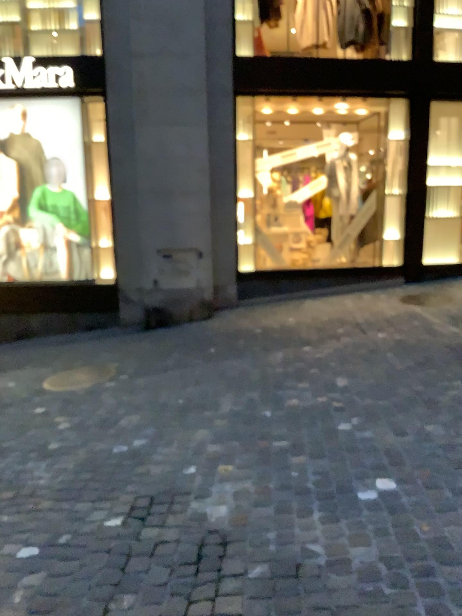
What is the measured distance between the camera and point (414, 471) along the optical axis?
8.50ft

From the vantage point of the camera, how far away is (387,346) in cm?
486

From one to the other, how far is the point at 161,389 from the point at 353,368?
5.38 feet

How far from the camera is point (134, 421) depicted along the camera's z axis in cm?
380

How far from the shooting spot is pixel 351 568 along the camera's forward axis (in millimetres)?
1974

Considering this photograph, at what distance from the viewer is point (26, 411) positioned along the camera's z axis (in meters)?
4.33

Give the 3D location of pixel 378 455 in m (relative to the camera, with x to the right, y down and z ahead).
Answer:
(0.80, 0.83, 2.82)

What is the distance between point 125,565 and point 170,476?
0.74m

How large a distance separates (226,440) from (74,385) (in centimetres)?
223

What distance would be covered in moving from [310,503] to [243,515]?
0.32 m

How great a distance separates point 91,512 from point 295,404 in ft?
5.51

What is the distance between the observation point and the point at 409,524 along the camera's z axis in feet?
7.16

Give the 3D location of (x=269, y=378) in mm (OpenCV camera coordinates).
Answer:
(336, 651, 4445)

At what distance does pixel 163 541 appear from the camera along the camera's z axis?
2.28 meters

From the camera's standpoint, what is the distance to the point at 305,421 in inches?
135

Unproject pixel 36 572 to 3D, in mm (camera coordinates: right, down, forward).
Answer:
(-805, 1128, 2172)

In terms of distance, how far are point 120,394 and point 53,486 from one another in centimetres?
158

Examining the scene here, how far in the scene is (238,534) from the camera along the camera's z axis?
7.45 feet
